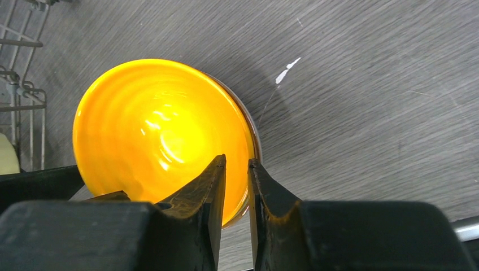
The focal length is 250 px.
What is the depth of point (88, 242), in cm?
3.1
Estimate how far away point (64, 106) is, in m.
0.32
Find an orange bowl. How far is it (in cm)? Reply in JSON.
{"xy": [162, 118], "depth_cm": 19.1}
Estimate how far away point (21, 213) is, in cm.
3.3
